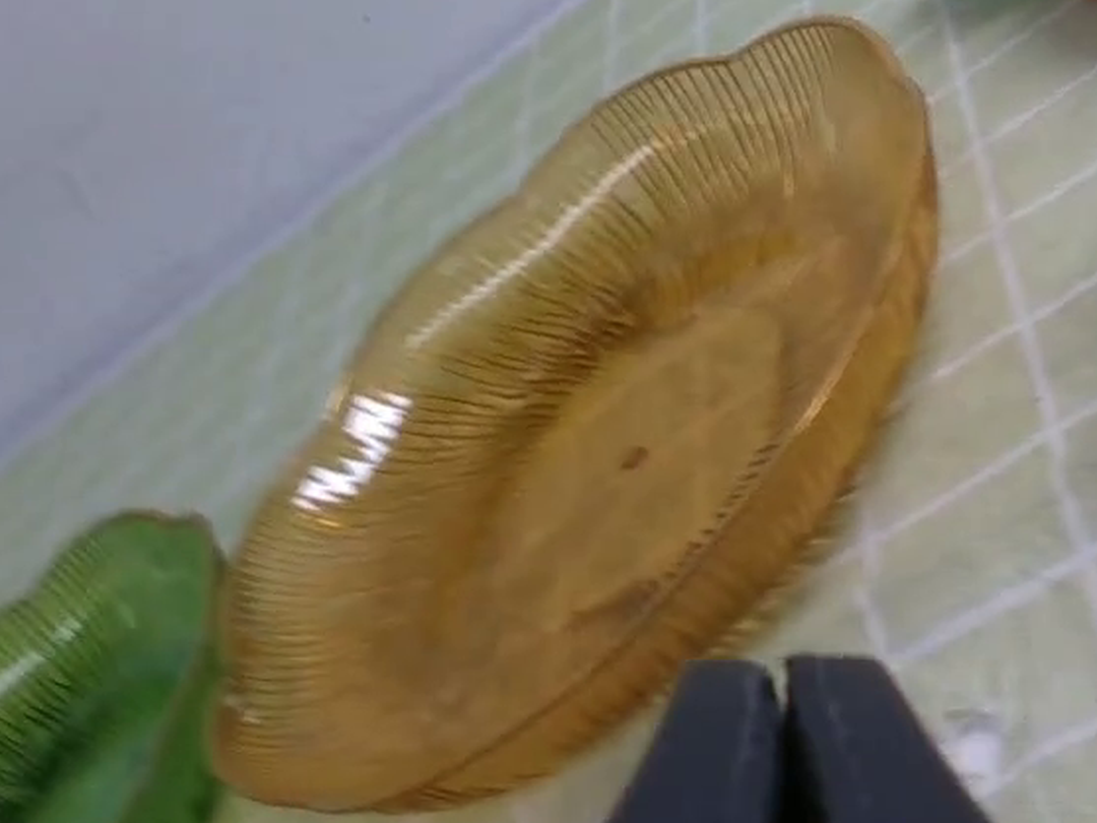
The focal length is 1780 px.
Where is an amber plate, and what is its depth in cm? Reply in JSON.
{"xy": [568, 477], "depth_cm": 49.6}
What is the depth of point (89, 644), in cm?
60.9
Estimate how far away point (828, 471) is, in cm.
37.4
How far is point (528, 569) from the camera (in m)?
0.48
